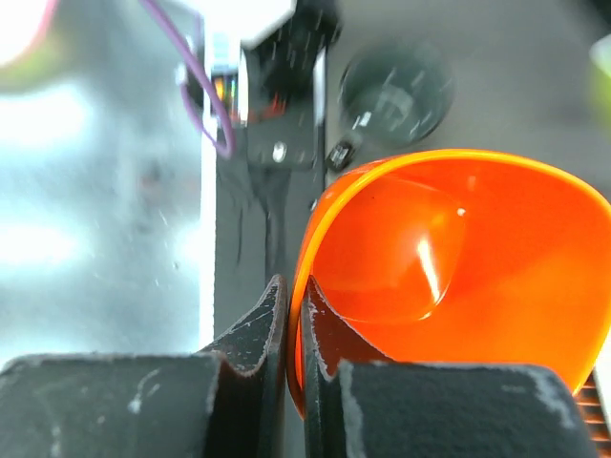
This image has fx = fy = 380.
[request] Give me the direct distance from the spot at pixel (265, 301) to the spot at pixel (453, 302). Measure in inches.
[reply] 5.2
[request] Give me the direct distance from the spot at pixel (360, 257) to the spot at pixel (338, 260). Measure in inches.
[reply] 0.5
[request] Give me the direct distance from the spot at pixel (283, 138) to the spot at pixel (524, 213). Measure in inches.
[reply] 10.7
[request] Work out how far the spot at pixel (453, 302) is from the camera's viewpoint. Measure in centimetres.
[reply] 20.4
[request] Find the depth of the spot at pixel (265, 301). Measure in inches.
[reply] 4.4
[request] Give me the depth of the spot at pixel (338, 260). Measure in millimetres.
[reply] 202
